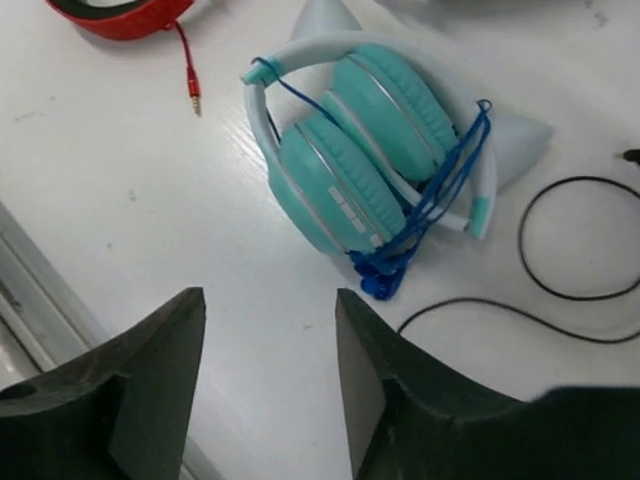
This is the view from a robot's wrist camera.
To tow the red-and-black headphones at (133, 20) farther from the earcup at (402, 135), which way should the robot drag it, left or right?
left
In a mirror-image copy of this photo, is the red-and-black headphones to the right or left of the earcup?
right
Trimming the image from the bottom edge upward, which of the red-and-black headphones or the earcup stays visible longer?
the red-and-black headphones
